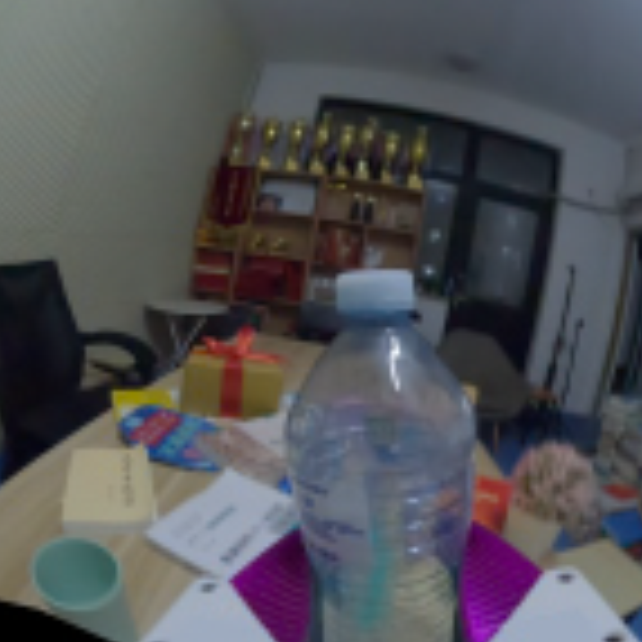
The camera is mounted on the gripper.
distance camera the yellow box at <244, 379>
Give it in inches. 30.2 in
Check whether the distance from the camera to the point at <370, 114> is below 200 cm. no
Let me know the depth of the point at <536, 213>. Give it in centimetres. 331.1 cm
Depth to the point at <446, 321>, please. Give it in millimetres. 3552 mm
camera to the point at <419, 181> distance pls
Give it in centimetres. 313.6 cm
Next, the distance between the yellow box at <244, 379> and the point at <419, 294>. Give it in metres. 2.972 m
